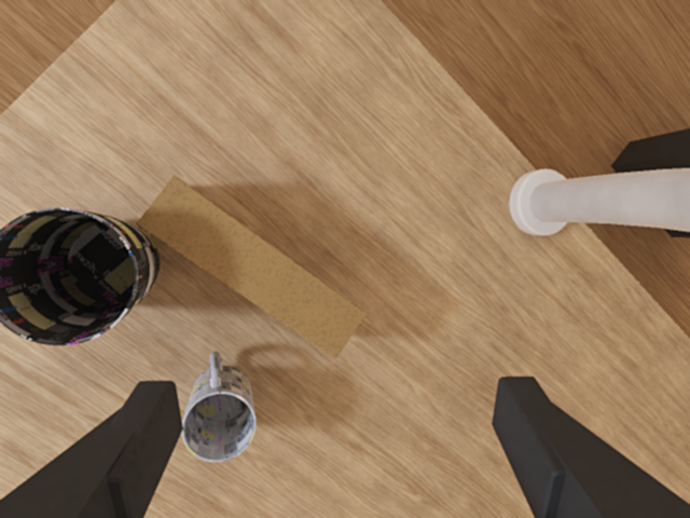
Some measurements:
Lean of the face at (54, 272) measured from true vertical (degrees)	4
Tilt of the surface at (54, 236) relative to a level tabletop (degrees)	87
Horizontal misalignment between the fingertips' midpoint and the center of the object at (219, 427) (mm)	161
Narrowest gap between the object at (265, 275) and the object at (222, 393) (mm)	72
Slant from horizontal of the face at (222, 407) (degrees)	0
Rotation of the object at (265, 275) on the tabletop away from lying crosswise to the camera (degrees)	36
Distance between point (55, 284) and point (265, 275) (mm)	213
